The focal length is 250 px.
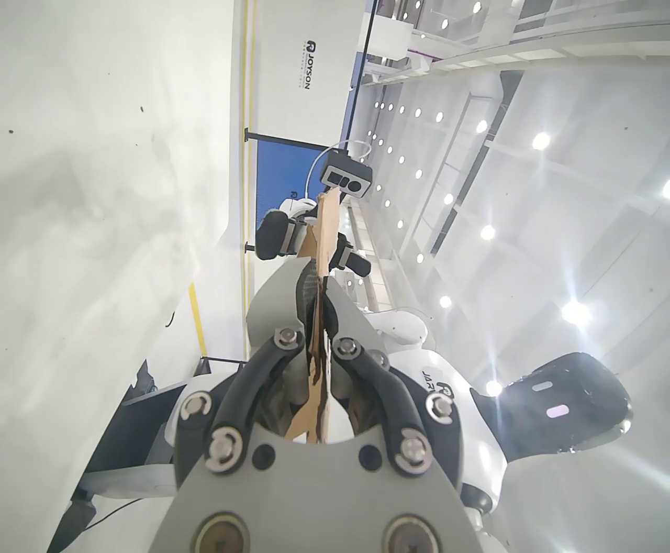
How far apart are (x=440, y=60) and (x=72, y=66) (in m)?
8.211

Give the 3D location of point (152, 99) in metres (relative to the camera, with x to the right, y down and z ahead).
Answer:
(-0.210, -0.228, 0.297)

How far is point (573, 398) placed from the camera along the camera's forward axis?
1.383 ft

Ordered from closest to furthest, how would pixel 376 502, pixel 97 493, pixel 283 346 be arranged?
pixel 376 502 < pixel 283 346 < pixel 97 493

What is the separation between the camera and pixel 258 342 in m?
0.096

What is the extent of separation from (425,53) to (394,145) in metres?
2.573

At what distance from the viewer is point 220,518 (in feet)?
0.155

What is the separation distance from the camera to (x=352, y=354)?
8.6cm

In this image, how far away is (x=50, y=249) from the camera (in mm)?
200

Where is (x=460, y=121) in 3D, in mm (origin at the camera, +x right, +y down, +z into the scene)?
(3300, -3747, 5658)

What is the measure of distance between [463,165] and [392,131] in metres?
3.268

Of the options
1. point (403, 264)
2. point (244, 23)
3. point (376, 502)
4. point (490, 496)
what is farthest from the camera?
point (403, 264)

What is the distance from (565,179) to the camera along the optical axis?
3624 millimetres

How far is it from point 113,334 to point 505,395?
2.322 feet

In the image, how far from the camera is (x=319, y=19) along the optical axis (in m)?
2.086

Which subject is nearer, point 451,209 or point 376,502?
point 376,502

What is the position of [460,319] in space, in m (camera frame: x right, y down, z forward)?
(2.981, 0.806, 5.255)

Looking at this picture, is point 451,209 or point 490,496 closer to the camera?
point 490,496

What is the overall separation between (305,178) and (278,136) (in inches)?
20.84

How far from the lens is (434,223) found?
6.266 m

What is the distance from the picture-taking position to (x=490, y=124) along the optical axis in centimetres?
495.0

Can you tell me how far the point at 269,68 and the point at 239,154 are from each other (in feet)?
2.879

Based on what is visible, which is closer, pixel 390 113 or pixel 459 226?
pixel 459 226
